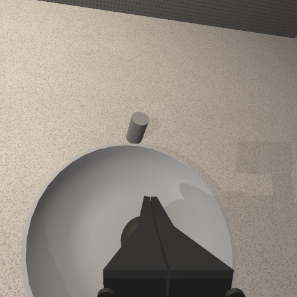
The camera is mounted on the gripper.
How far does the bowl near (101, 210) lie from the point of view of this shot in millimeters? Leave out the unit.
204
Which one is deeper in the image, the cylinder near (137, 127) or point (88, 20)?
point (88, 20)
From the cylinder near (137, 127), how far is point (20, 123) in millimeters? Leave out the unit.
136
